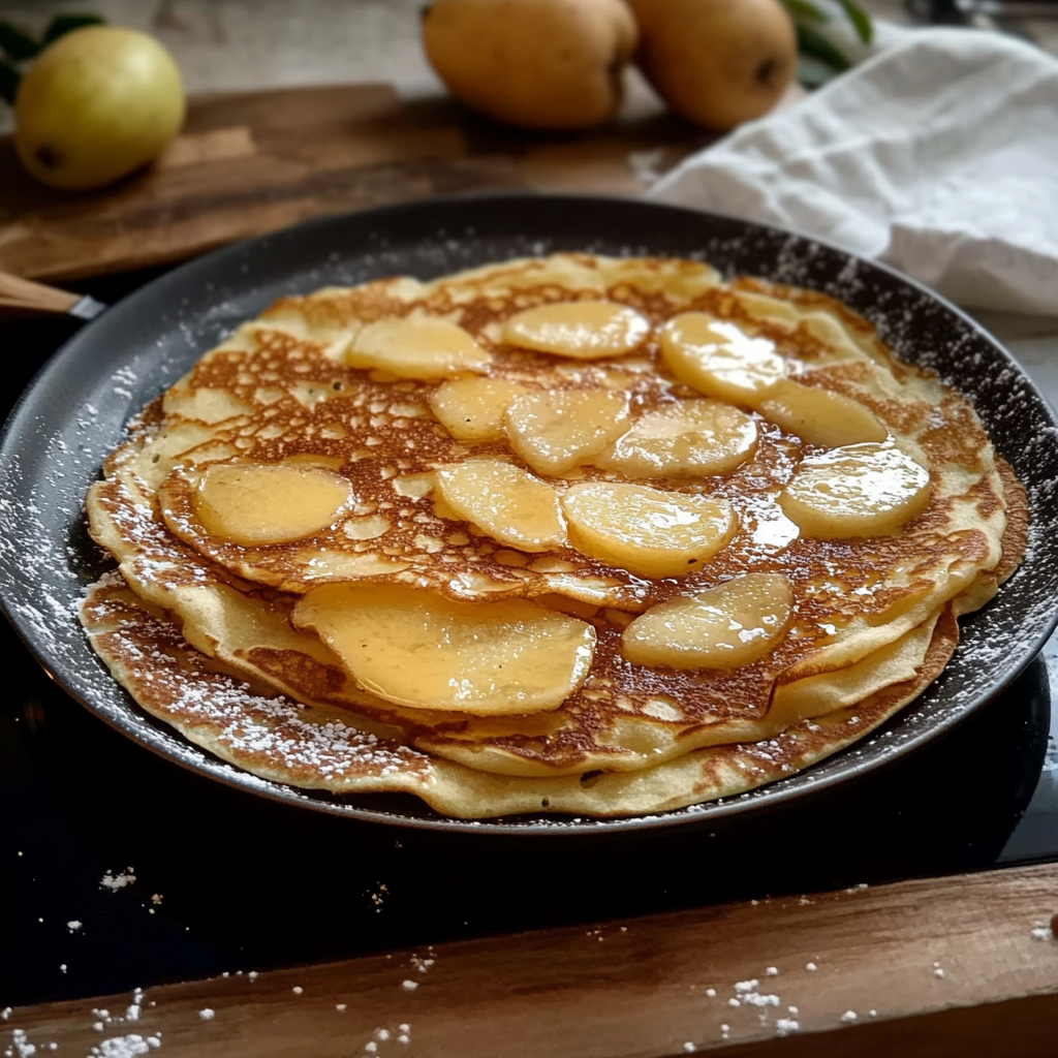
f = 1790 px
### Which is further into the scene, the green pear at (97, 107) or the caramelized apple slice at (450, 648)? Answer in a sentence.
I think the green pear.

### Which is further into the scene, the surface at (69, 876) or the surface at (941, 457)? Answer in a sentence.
I think the surface at (941, 457).

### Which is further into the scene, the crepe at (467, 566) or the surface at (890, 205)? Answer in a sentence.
I think the surface at (890, 205).

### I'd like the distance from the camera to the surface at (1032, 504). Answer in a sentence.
It's about 465 millimetres away.

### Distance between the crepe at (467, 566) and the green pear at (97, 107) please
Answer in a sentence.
That's roughly 264 millimetres.

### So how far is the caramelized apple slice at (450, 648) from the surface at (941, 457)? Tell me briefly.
151 millimetres or so.

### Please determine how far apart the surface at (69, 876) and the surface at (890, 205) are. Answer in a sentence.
It comes to 364 millimetres.

